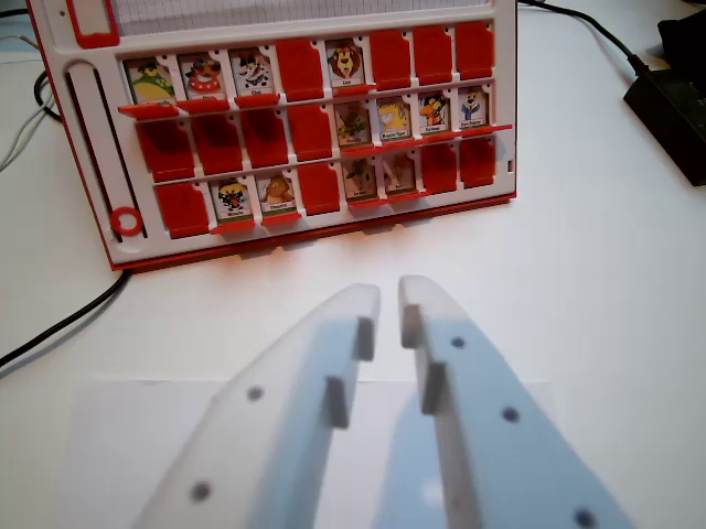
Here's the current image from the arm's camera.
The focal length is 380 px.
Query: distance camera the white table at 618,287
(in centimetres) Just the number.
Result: 28.1
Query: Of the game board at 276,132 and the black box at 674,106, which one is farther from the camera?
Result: black box
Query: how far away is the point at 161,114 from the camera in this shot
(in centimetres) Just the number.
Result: 23.5
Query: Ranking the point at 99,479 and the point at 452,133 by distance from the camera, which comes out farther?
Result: point at 452,133
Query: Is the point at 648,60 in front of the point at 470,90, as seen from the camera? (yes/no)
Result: no
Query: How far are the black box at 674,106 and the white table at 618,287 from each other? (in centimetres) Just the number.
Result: 19.1
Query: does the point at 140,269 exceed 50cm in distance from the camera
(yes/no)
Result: no
